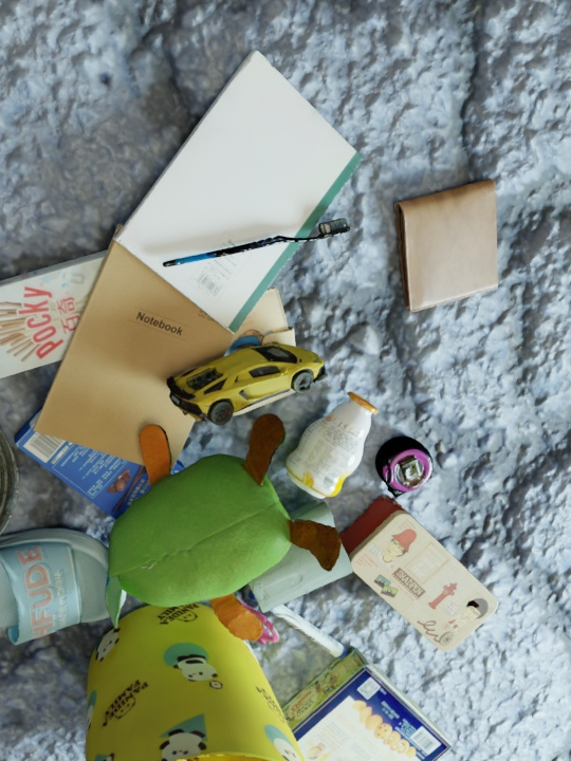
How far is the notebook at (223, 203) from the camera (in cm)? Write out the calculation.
Opposite edges: (309, 102), (173, 287)
Real span ≈ 20.9 cm
Span in pixels = sqrt((309 - 173)^2 + (287 - 102)^2) = 230 px
Focal length ≈ 970 px
Distance from the camera = focal length * real span / span in pixels = 970 * 20.9 / 230 = 88.1 cm
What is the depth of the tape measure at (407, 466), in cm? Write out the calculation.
Opposite edges: (386, 440), (420, 488)
Real span ≈ 6.2 cm
Span in pixels = sqrt((420 - 386)^2 + (488 - 440)^2) = 59 px
Distance from the camera = focal length * real span / span in pixels = 970 * 6.2 / 59 = 101.9 cm
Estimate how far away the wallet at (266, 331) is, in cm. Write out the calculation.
Opposite edges: (266, 291), (268, 404)
Real span ≈ 11.2 cm
Span in pixels = sqrt((268 - 266)^2 + (404 - 291)^2) = 113 px
Distance from the camera = focal length * real span / span in pixels = 970 * 11.2 / 113 = 96.1 cm
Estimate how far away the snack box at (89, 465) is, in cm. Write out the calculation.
Opposite edges: (28, 419), (136, 499)
Real span ≈ 13.2 cm
Span in pixels = sqrt((136 - 28)^2 + (499 - 419)^2) = 134 px
Distance from the camera = focal length * real span / span in pixels = 970 * 13.2 / 134 = 95.6 cm
